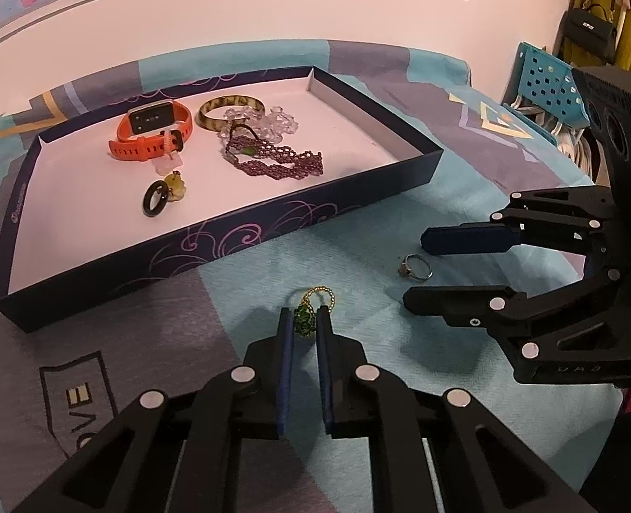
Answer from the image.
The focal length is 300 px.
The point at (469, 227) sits 153 millimetres from the camera.
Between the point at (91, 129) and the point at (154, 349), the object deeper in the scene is the point at (91, 129).
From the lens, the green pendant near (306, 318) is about 131 millimetres away.
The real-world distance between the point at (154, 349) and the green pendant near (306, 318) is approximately 72 millimetres.
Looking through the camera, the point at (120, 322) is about 119 millimetres away.
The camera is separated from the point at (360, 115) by 252 millimetres.
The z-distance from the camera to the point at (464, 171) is 240 millimetres.
